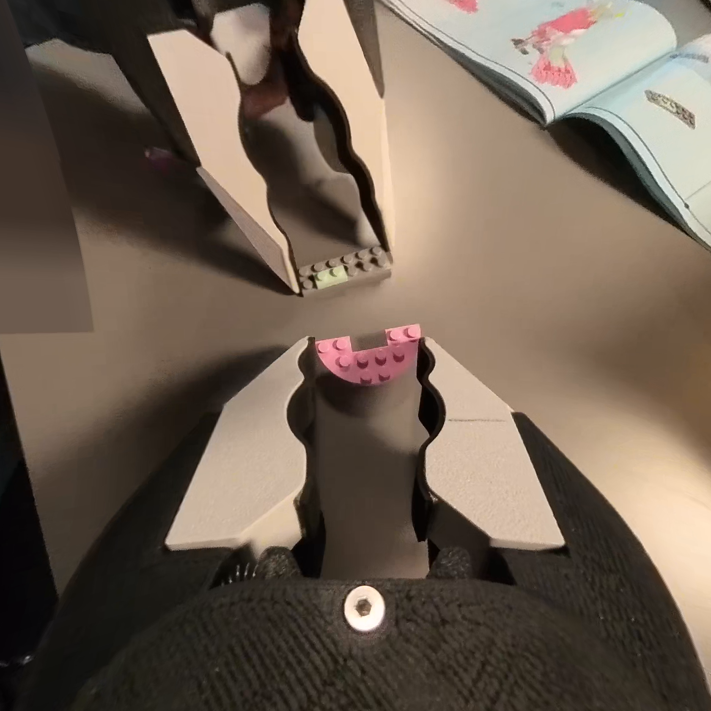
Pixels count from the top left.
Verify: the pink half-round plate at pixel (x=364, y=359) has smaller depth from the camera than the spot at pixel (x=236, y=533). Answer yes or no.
No
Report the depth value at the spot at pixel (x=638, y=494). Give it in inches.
5.3 inches
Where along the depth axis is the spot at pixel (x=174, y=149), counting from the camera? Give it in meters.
0.226 meters
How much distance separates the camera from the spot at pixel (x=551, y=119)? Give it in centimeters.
22.0 centimeters
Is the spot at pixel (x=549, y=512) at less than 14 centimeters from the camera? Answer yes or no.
Yes
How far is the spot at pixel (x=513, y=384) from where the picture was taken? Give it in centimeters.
15.5 centimeters
